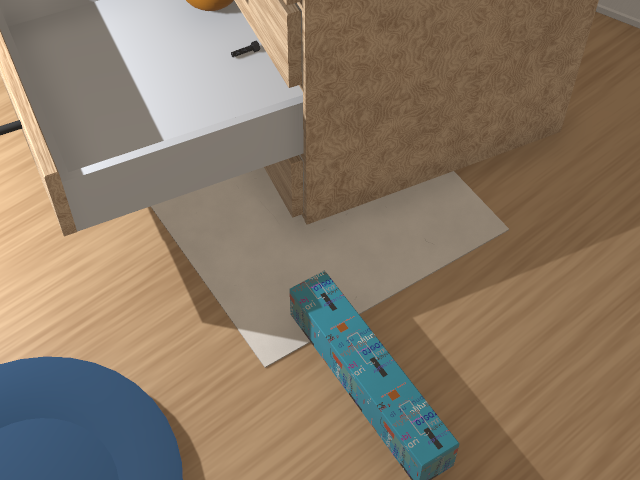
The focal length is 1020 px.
What's the range from the camera to the box at column 373, row 379?
Answer:
85.6 cm
Which is nearer to us in this shot, the point at column 83, row 27 or the point at column 332, row 97?
Answer:
the point at column 332, row 97
How far is it from the box at column 373, row 379 over to the point at column 332, row 97?
Answer:
24.4 cm
Compute the depth of the point at column 61, row 25 in camera coordinates.
Answer:
103.3 cm
Measured from the camera, is the point at column 521, row 118 farther than the point at column 245, row 121?
Answer:
yes
From this vantage point, how far off is the point at column 191, row 123?
Answer:
95.5 cm
What's the straight distance from the point at column 83, row 27 over to the point at column 191, row 123?
Answer:
17.7 cm
